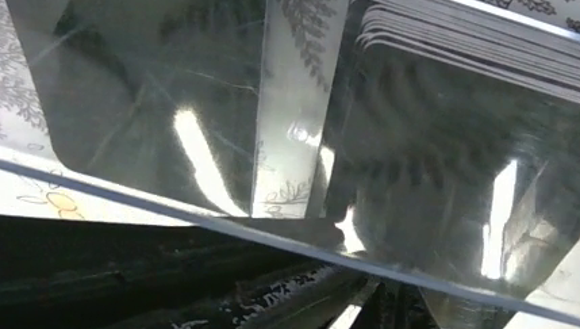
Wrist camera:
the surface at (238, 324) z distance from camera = 91 mm
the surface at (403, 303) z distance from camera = 121 mm
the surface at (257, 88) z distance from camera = 132 mm
